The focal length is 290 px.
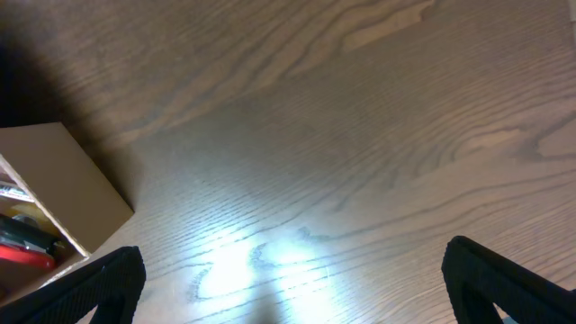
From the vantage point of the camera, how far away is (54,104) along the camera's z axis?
324 mm

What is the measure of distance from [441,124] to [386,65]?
10.5 cm

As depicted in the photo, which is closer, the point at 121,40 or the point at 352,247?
the point at 121,40

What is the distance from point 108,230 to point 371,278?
1.089ft

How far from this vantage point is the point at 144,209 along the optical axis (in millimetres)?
357

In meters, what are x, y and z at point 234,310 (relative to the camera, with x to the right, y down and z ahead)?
(-0.069, 0.205, 0.396)

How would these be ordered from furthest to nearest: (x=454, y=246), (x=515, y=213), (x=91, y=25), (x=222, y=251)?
(x=515, y=213)
(x=222, y=251)
(x=91, y=25)
(x=454, y=246)

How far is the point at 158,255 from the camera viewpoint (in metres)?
0.369

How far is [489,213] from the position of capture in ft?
1.307

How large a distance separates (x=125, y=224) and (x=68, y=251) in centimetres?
6.2

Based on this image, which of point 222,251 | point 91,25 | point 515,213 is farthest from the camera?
point 515,213

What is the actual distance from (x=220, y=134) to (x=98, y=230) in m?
0.159

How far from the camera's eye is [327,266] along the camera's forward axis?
394mm

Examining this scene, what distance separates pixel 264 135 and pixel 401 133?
6.75 inches

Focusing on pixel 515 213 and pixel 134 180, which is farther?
pixel 515 213

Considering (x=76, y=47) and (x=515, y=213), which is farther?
(x=515, y=213)

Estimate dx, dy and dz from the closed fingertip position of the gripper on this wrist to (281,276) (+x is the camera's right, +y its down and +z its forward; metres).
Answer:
(-0.005, 0.121, 0.297)

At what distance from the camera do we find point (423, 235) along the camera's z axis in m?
0.396

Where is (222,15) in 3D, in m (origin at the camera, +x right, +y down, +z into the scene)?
(-0.069, -0.159, 0.319)

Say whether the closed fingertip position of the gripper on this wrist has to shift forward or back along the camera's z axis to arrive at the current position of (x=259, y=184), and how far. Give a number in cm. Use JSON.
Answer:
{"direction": "forward", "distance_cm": 26.7}

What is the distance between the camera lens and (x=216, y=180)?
0.357 m

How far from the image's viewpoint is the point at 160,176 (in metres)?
0.350

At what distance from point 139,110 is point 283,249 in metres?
0.245

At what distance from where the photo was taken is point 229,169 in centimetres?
35.5

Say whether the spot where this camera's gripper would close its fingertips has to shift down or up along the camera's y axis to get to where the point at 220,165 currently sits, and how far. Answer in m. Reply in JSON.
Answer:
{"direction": "up", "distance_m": 0.030}

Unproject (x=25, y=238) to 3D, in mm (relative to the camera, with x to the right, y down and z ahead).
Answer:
(-280, 84, 312)

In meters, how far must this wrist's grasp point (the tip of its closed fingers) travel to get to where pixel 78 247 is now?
0.246
